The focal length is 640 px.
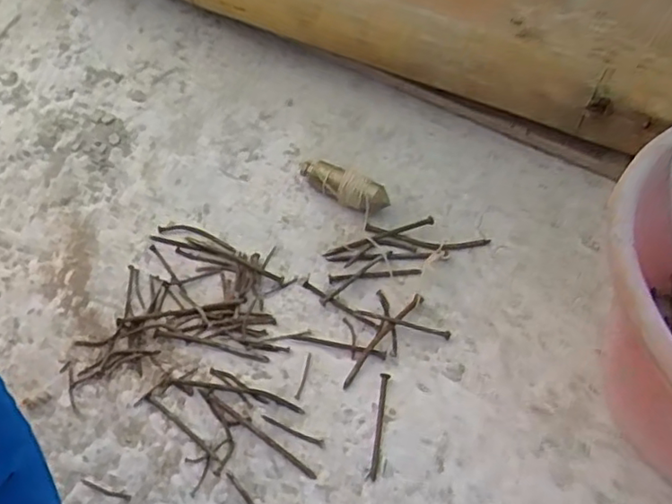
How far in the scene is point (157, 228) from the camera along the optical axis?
535mm

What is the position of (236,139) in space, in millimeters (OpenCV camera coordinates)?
(-92, -104, 587)

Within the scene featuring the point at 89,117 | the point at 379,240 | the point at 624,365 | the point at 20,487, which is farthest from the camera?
the point at 89,117

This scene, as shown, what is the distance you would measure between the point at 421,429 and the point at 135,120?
379 mm

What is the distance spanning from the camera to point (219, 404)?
45.4 centimetres

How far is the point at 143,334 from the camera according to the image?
1.579ft

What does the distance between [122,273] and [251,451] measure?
0.592 ft

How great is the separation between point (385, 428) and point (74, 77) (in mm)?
455

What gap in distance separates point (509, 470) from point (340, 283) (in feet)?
0.60

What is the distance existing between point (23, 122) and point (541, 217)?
0.48 metres

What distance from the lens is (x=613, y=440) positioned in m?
0.45

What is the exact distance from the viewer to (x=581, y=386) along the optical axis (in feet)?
1.56

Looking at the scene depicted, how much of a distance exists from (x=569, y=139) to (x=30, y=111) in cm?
49.9

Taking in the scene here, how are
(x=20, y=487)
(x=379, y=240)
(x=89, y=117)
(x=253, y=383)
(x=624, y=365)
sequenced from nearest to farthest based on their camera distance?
(x=20, y=487)
(x=624, y=365)
(x=253, y=383)
(x=379, y=240)
(x=89, y=117)

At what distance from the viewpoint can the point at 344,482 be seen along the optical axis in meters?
0.43

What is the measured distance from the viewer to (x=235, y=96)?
24.32 inches

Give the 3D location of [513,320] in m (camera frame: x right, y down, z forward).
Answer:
(0.136, 0.053, 0.502)

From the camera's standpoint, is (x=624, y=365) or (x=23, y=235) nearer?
(x=624, y=365)

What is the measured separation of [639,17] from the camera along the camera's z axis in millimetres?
655

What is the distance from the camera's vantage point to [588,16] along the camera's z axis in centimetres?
65.1

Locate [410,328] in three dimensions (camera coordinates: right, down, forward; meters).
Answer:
(0.057, 0.059, 0.492)

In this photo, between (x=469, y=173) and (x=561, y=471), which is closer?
(x=561, y=471)

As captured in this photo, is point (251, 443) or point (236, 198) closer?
point (251, 443)
